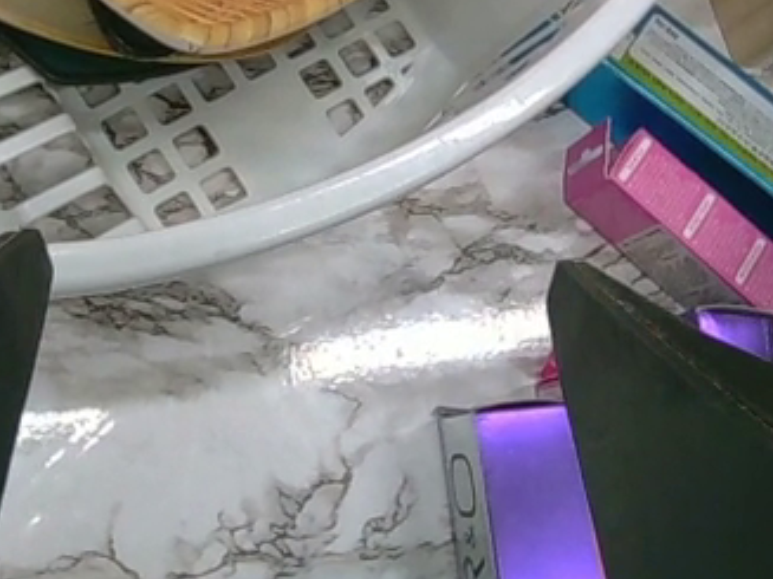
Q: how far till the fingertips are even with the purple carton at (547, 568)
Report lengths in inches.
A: Looks like 0.7 inches.
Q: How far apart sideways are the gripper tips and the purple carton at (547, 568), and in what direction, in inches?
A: Estimate: 3.3 inches right.
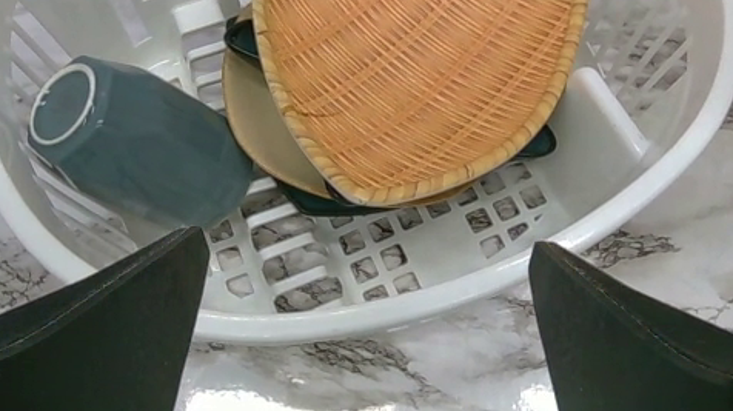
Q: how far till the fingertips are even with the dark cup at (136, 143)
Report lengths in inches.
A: Looks like 5.4 inches.
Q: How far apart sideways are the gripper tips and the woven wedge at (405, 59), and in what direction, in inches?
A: Estimate: 0.8 inches right.
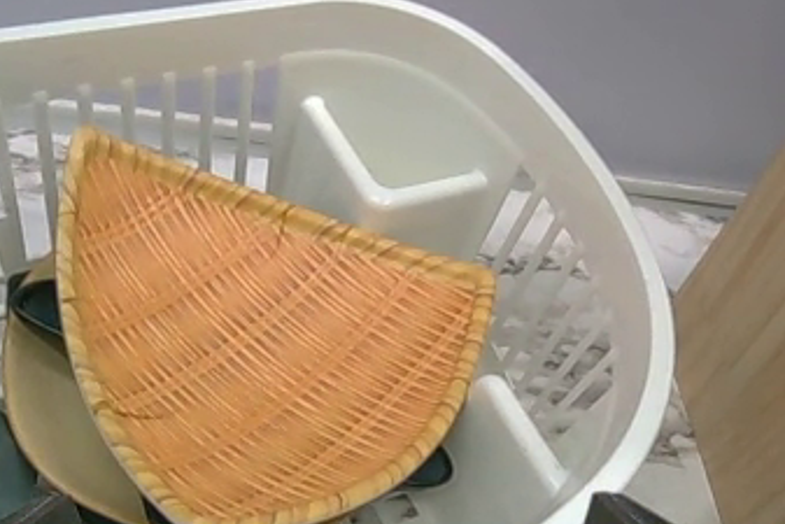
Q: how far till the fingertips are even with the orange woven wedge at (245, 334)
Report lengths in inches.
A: Looks like 9.5 inches.
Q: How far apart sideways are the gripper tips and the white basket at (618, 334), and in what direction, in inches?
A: Estimate: 4.8 inches right.
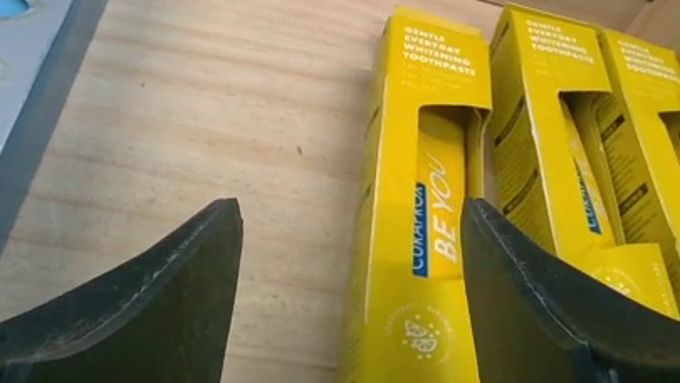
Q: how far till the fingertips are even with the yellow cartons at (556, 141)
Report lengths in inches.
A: Looks like 2.0 inches.
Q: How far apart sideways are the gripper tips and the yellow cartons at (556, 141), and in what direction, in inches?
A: Estimate: 2.5 inches right.
